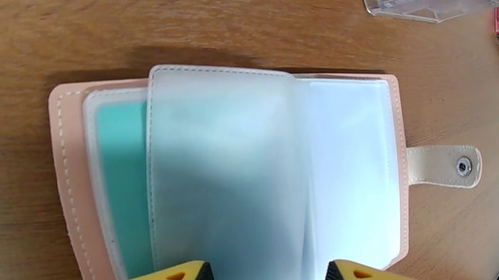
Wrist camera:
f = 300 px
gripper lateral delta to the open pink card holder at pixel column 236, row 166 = left 0.6 inches
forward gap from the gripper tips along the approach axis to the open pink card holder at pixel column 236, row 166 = 0.8 inches
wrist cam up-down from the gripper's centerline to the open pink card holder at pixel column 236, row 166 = up 1.1 inches
